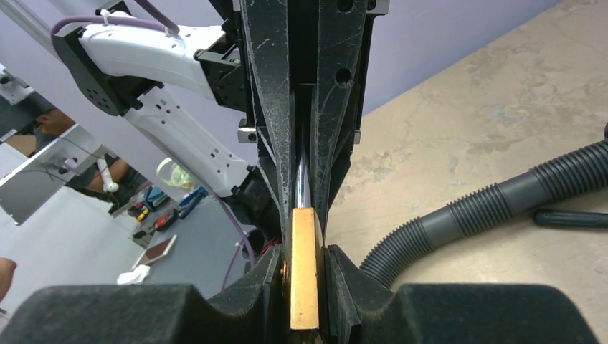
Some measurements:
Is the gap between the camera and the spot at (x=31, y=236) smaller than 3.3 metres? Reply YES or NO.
YES

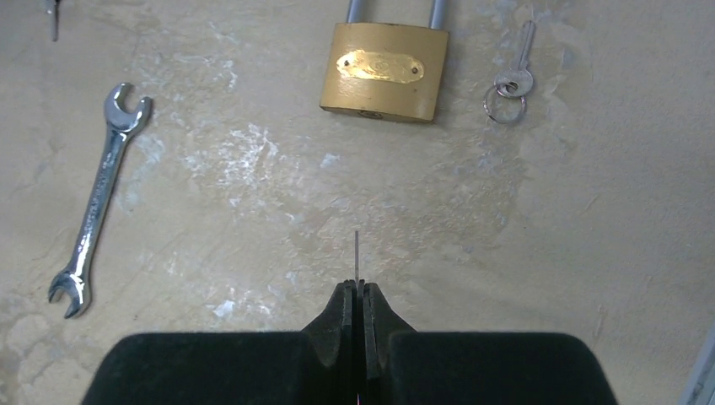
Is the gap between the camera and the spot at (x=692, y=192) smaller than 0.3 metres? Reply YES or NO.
YES

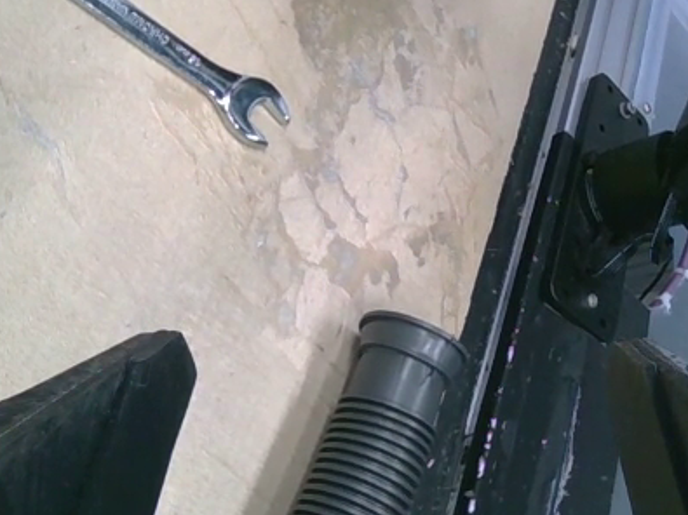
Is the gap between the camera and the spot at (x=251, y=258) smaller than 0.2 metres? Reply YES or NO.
NO

